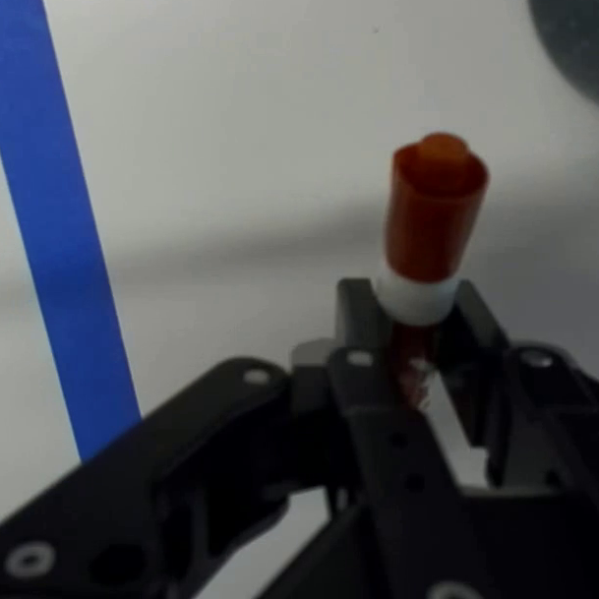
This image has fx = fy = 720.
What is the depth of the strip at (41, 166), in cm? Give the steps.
Actual size ≈ 2.3 cm
Edges: (5, 176), (80, 157)
Apparent size = sqrt((80 - 5)^2 + (176 - 157)^2) = 77 px
Distance = focal length * actual size / apparent size = 720 * 2.3 / 77 = 21.5 cm
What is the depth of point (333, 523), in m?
0.092
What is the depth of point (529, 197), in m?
0.234
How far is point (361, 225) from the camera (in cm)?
23.2
